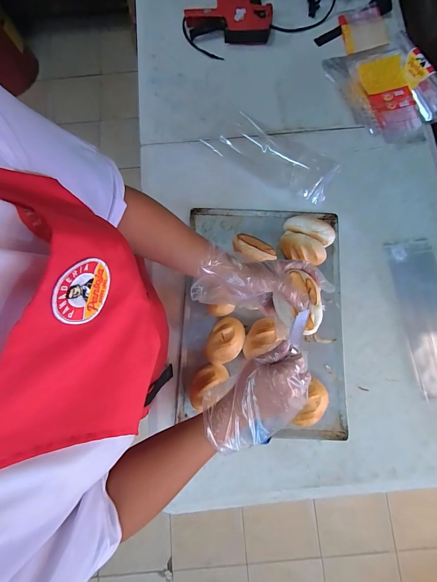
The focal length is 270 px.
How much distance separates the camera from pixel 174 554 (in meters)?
1.13

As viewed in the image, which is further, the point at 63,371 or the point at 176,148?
the point at 176,148

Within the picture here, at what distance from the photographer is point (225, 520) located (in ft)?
3.83

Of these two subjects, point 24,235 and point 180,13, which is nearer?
point 24,235

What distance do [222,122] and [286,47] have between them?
277mm

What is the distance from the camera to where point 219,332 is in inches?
20.47

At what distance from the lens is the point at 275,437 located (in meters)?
0.54

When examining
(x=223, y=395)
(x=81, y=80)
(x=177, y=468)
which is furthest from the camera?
(x=81, y=80)

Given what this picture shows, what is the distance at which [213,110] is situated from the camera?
626mm

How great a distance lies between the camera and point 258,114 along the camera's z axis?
24.05 inches

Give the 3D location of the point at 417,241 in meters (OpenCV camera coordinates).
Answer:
(0.428, -0.111, 0.562)

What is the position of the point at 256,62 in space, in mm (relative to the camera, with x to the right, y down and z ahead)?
(98, -581, 645)

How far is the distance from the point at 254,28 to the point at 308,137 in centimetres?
31.0

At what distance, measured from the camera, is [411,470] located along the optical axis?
0.52 m

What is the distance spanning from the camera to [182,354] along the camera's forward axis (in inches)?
22.21

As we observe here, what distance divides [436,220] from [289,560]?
4.418 feet

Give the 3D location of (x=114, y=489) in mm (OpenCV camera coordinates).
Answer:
(-113, 216, 328)

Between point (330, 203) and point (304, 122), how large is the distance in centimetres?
20.5

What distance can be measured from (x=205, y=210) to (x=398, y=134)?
19.01 inches

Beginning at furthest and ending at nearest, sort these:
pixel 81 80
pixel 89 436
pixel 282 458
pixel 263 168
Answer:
pixel 81 80 > pixel 263 168 > pixel 282 458 > pixel 89 436

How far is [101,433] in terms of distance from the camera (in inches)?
8.77

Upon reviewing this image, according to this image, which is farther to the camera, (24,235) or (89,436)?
(89,436)

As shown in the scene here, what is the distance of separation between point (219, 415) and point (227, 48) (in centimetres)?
82.9
